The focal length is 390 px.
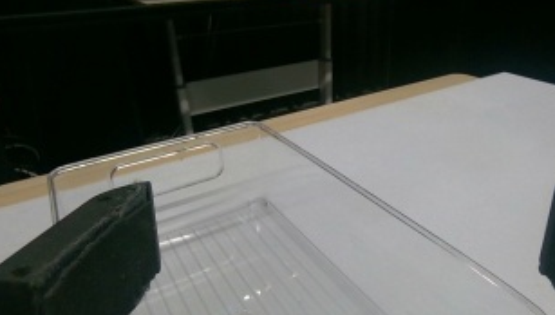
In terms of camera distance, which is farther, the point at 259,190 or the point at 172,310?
the point at 259,190

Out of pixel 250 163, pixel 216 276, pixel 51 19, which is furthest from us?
pixel 51 19

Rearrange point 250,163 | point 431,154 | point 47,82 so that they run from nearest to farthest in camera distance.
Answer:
point 250,163 → point 431,154 → point 47,82

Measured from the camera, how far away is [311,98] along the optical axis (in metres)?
2.569

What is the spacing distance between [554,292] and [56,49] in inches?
58.65

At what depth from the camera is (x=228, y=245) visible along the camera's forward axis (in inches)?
12.69

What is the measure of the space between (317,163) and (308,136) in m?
0.236

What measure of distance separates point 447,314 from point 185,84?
167.4 centimetres

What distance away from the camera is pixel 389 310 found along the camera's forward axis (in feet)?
0.813

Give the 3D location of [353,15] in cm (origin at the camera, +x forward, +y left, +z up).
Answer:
(249.5, -48.8, 90.5)

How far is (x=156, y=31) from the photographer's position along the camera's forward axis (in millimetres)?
1946

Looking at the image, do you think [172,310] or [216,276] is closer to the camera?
[172,310]

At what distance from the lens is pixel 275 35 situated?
2.091m

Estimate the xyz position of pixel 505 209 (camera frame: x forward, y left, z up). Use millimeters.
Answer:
(334, -205, -46)

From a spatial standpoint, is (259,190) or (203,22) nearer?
(259,190)

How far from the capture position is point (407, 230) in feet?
0.664

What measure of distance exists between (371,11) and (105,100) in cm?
178.9

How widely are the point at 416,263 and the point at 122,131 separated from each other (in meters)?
1.439

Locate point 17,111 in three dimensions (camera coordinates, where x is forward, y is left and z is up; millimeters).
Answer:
(1524, 943, 166)

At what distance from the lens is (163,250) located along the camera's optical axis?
0.325 metres

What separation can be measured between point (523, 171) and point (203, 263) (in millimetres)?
333

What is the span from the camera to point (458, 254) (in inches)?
6.96

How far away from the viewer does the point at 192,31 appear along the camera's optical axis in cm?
197.6
